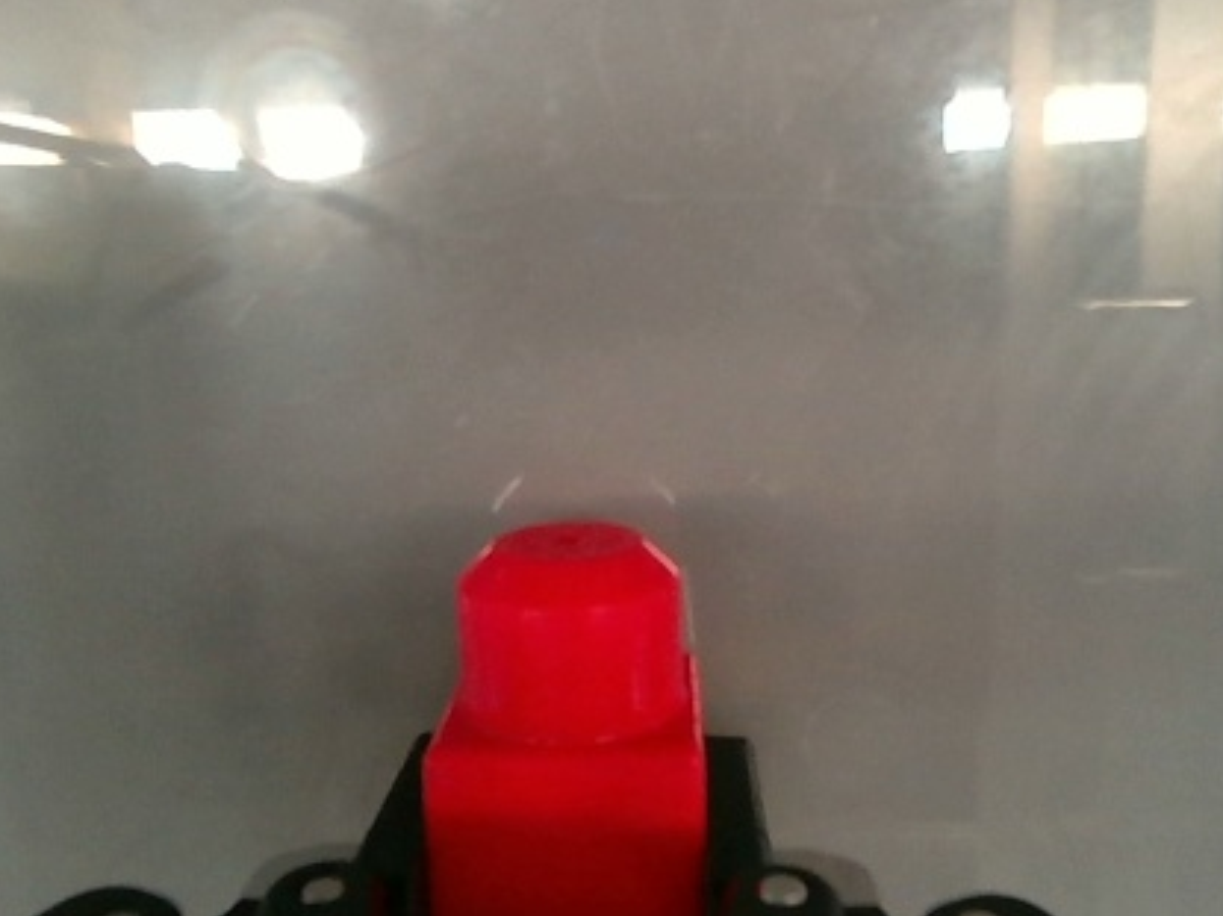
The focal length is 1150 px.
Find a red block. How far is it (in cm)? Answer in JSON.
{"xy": [567, 773], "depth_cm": 12.3}
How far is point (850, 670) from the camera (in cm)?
15.6
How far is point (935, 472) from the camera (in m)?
0.150
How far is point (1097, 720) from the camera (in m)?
0.158
